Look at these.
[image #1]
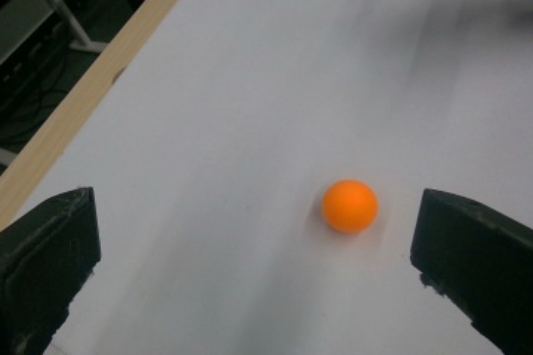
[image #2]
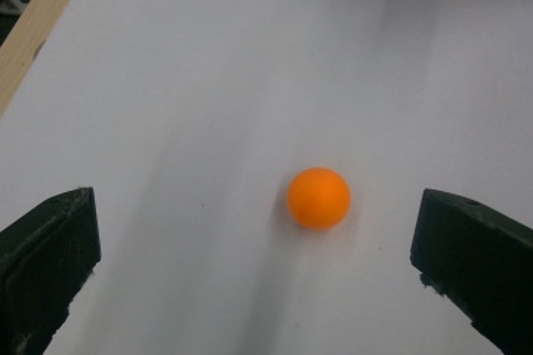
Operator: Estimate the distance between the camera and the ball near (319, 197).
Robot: 0.193 m.
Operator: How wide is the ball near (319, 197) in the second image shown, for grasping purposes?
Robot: 0.039 m.
